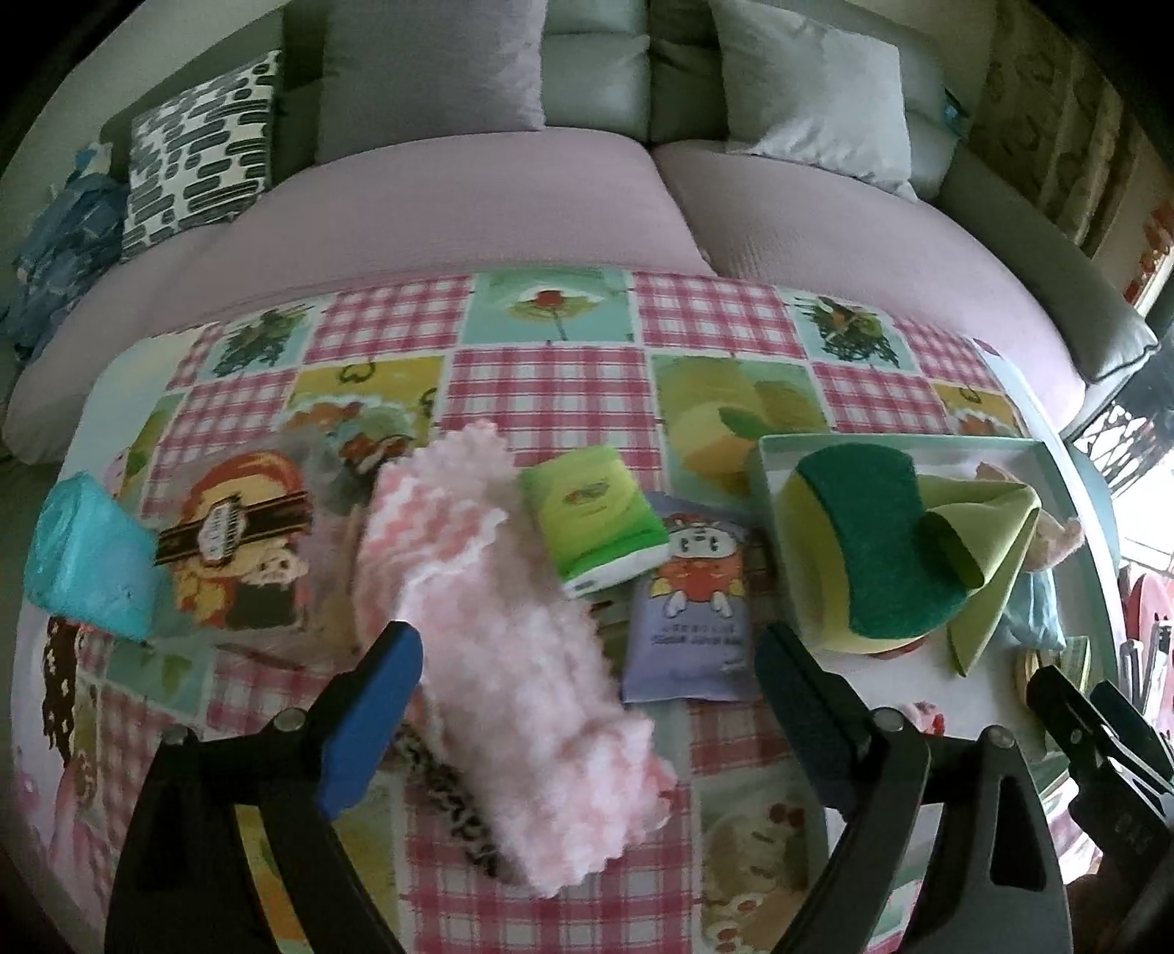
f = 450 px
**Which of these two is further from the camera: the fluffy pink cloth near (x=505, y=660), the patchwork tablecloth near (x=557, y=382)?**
the patchwork tablecloth

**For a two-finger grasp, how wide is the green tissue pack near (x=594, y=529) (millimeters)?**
45 millimeters

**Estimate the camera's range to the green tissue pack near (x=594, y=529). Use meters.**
0.178 meters

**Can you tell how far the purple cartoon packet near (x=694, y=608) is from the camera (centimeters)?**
18.1 centimeters

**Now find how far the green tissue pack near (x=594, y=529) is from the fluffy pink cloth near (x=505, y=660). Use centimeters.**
6.1 centimeters

